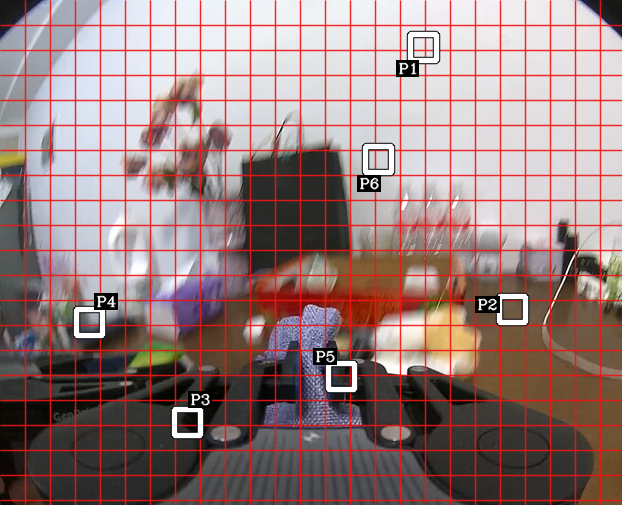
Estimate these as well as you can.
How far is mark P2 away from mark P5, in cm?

46.1 cm

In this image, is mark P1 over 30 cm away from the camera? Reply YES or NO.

YES

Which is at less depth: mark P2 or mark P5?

Mark P5

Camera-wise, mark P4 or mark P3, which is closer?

Mark P3

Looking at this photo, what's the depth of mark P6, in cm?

65.1 cm

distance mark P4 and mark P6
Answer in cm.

185.8 cm

